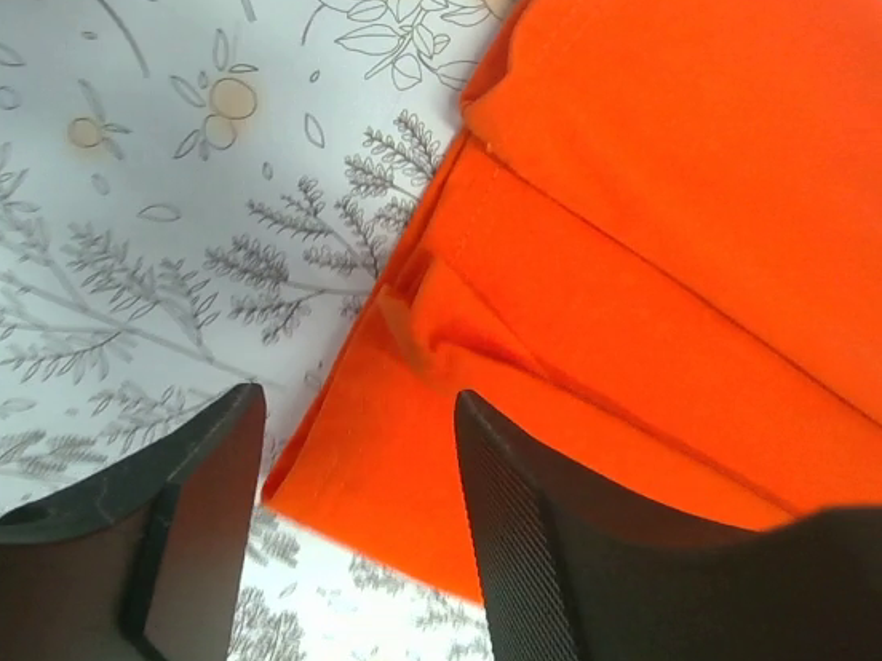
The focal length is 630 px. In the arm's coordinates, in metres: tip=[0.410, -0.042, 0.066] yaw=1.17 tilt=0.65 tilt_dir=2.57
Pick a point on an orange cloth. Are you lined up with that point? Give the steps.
Orange cloth: pixel (639, 253)
Where the gripper would land if lowered straight down: (337, 349)
Offset right in the image ≈ 0.094 m
Offset up in the image ≈ 0.029 m
Image right, in the arm's axes = (cos(yaw), sin(yaw)) = (cos(1.17), sin(1.17)) = (0.390, 0.921)
Image up, in the arm's axes = (-sin(yaw), cos(yaw)) = (-0.921, 0.390)
Move = offset right × image right + offset up × image up = 0.094 × (0.390, 0.921) + 0.029 × (-0.921, 0.390) = (0.010, 0.098) m
New position = tip + move = (0.410, -0.042) + (0.010, 0.098) = (0.420, 0.056) m
Length of the move = √(0.010² + 0.098²) = 0.099 m
Lined up (within 0.02 m)? 0.099 ≥ 0.02, so no
